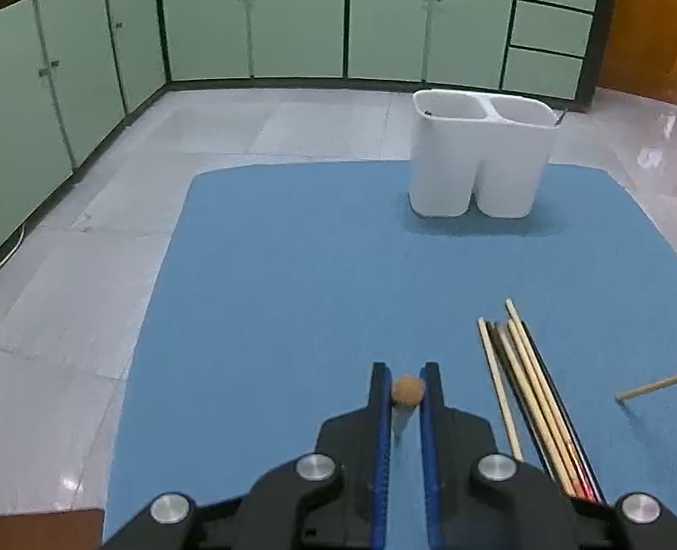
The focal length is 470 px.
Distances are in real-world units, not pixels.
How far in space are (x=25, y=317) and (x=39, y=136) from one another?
0.649 meters

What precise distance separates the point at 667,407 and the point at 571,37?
199.7cm

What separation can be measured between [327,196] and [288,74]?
5.944 feet

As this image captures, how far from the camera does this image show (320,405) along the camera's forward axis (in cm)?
33.9

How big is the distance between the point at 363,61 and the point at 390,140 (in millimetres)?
571

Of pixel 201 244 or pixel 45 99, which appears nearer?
pixel 201 244

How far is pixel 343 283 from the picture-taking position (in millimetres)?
431

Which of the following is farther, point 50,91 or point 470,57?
point 470,57

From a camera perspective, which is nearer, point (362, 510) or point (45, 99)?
point (362, 510)

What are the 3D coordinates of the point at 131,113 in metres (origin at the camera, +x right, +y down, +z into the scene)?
(-0.976, -0.725, 1.916)

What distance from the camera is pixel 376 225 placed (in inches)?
19.40

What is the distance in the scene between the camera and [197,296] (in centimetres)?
42.4

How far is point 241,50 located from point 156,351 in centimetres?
203.6

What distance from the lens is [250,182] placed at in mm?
562

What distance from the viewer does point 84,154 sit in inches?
63.00

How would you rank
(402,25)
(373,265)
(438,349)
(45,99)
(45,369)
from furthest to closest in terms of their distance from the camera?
(402,25) → (45,99) → (45,369) → (373,265) → (438,349)

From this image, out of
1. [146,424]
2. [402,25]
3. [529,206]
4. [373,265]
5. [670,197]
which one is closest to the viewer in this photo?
[146,424]

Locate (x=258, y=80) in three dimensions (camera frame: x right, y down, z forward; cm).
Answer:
(-41.4, -94.8, 214.1)

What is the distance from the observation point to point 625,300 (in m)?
0.402

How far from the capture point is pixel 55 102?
1362 mm

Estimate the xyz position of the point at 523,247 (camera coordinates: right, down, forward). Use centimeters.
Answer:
(19.3, -2.9, 46.2)

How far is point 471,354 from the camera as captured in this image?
36.7cm

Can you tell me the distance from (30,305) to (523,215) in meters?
1.264
